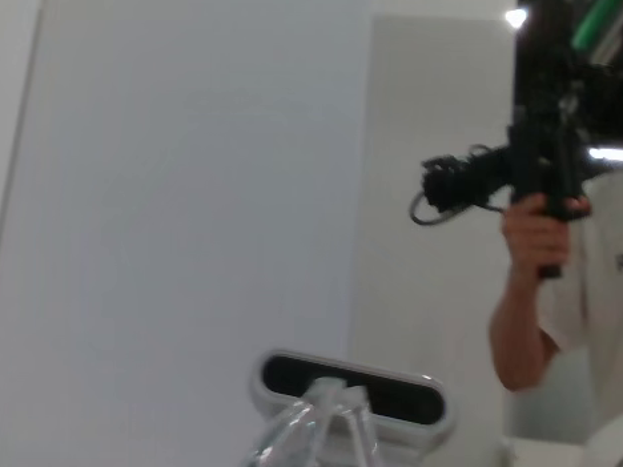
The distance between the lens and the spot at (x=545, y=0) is 175.5 inches.
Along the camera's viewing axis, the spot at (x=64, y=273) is 34.2 inches out.
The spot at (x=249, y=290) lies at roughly 34.6 inches from the camera.
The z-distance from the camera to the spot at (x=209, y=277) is 34.6 inches.
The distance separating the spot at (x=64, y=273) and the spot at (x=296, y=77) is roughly 13.8 inches.
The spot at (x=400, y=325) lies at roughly 76.0 inches from the camera.
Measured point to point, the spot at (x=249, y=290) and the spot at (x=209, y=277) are 1.8 inches apart.
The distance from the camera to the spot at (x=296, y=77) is 37.9 inches.
